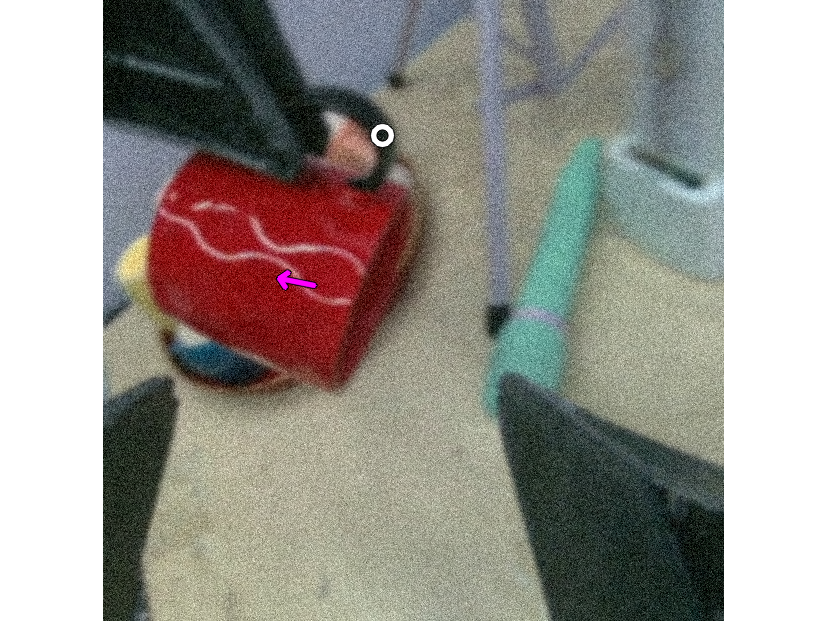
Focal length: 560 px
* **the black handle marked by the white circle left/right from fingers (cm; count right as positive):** 1.6
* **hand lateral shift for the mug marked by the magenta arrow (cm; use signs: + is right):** -1.8
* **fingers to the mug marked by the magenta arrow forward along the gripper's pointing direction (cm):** 5.9
